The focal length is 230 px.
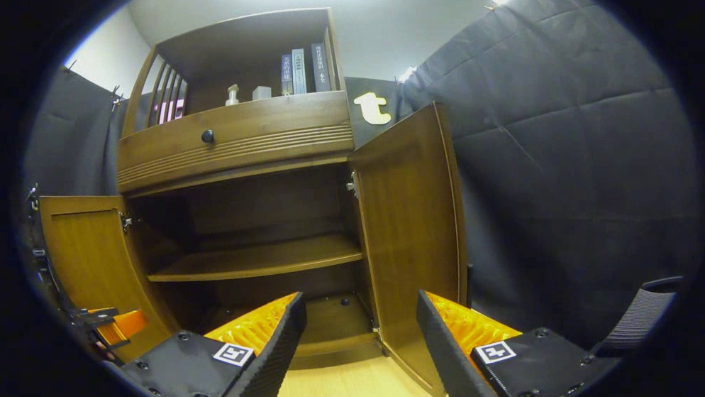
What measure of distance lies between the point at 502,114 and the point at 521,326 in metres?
1.04

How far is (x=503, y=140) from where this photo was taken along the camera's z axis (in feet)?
2.42

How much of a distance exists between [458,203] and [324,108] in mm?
364

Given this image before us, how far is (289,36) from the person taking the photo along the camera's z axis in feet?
1.76

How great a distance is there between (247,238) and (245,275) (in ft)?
1.13

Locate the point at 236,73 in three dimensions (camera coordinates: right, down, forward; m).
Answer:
(-0.470, -0.566, 0.691)

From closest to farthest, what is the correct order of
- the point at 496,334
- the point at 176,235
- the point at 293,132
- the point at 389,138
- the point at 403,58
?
the point at 496,334, the point at 389,138, the point at 293,132, the point at 176,235, the point at 403,58

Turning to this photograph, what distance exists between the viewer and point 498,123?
0.73 metres

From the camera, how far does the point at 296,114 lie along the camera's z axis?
0.41 meters

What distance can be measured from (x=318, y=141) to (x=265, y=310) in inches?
14.27

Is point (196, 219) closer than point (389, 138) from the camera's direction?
No

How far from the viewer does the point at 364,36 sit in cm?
130.6

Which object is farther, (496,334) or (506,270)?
(506,270)

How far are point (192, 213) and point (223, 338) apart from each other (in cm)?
80.3

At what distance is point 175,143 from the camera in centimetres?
35.1

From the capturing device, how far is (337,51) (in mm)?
469

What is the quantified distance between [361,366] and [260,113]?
2.468 ft

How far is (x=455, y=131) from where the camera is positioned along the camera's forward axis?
3.295 ft

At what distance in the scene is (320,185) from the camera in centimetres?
80.6

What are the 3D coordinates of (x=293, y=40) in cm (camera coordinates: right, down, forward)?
(-20.2, -59.1, 56.0)

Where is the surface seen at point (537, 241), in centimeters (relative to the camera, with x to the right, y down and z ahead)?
(70.1, 18.3, 63.3)

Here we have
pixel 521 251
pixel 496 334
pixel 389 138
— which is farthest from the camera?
pixel 521 251

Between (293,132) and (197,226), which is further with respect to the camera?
(197,226)
